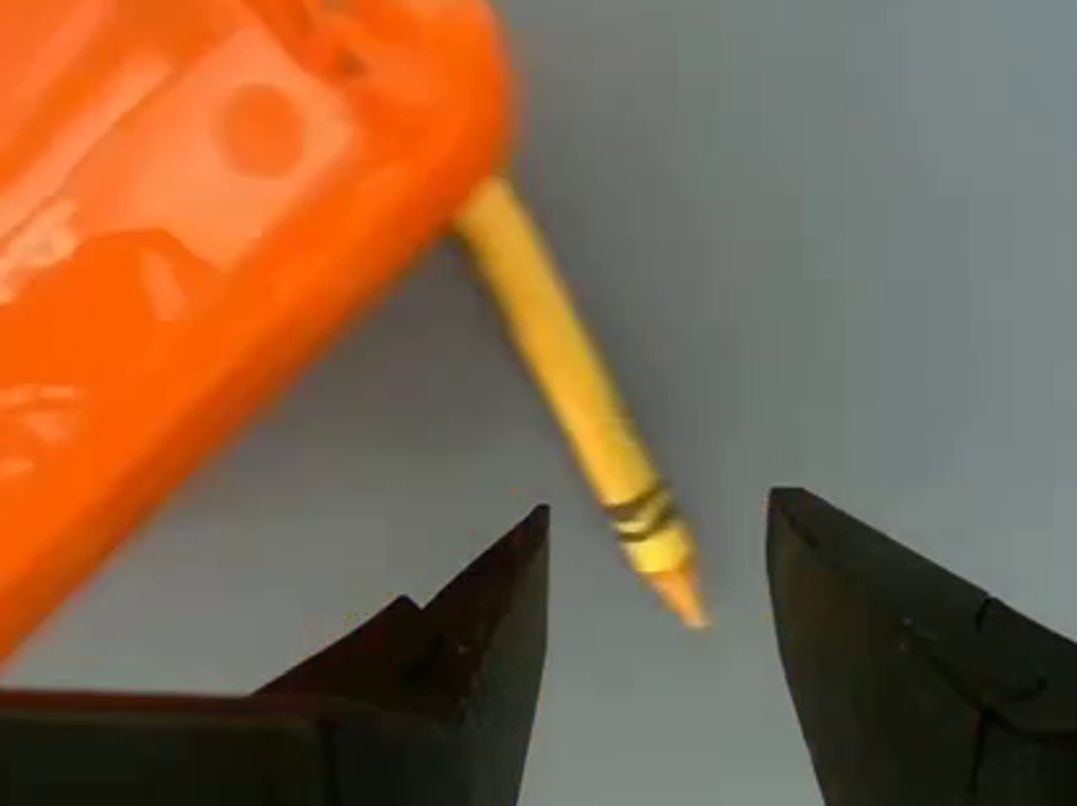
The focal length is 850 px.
<question>What does the orange-gold crayon measure lengthwise (millimetres)? Answer in a sentence.</question>
<answer>I make the orange-gold crayon about 74 millimeters.</answer>
<question>Estimate how far from the lens the orange-gold crayon is. (in millimetres) Answer in a sentence.</question>
<answer>It's about 118 millimeters away.</answer>
<question>If I drew a straight line from the orange-gold crayon at (x=567, y=387) to the orange tray at (x=6, y=269), how long would it be (millimetres)? Tell me briefly.</question>
<answer>~77 millimeters</answer>
